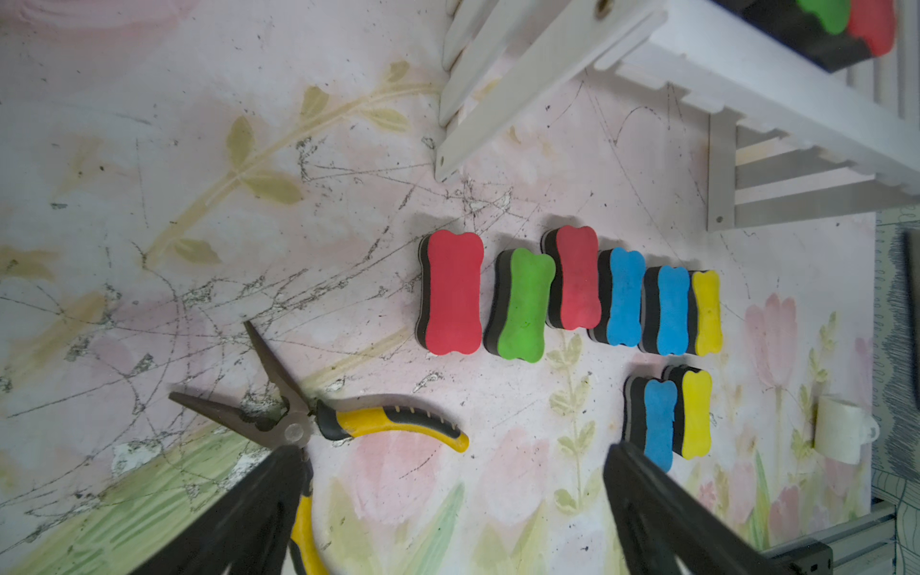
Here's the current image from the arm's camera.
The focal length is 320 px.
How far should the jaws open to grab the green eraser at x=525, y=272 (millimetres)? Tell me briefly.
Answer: A gripper closing on the green eraser at x=525, y=272 needs an opening of about 38 mm.
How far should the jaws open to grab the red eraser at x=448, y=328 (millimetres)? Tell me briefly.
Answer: A gripper closing on the red eraser at x=448, y=328 needs an opening of about 36 mm.
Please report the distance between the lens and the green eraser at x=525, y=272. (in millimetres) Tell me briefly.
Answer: Seen from the camera, the green eraser at x=525, y=272 lies at a depth of 219 mm.
